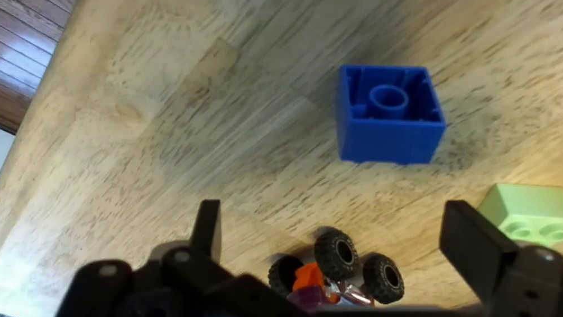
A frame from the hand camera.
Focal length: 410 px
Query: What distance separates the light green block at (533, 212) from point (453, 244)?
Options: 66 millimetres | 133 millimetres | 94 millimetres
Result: 66 millimetres
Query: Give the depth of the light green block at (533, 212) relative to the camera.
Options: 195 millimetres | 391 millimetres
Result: 195 millimetres
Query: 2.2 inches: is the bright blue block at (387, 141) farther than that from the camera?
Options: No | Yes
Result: Yes
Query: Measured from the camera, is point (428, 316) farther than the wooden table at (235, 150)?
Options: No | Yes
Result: No
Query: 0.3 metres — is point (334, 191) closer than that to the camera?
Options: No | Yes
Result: Yes
